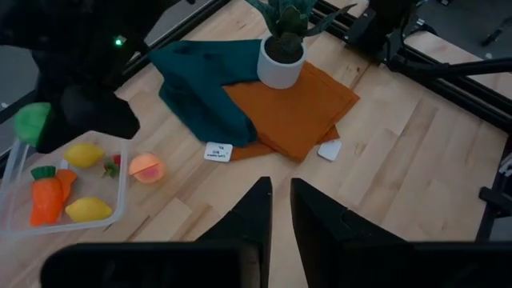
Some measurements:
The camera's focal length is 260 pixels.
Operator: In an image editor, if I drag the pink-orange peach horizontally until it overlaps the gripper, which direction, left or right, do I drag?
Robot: right
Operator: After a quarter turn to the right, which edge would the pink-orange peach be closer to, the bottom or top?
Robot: top
